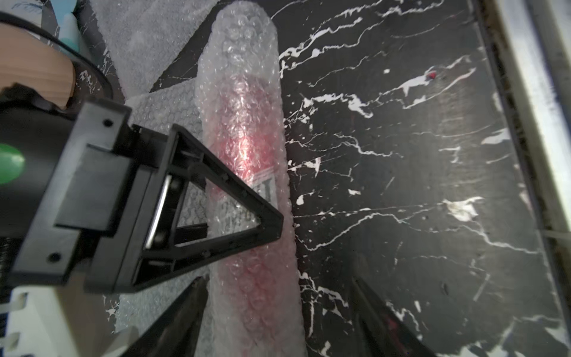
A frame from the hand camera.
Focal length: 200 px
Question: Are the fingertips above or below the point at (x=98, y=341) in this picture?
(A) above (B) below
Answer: A

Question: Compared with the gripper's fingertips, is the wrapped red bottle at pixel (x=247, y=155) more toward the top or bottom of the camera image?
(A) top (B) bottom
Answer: A

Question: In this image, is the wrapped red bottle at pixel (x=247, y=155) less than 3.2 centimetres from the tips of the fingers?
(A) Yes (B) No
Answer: B

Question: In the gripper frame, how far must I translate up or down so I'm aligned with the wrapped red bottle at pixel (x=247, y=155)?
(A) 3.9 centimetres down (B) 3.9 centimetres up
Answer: B

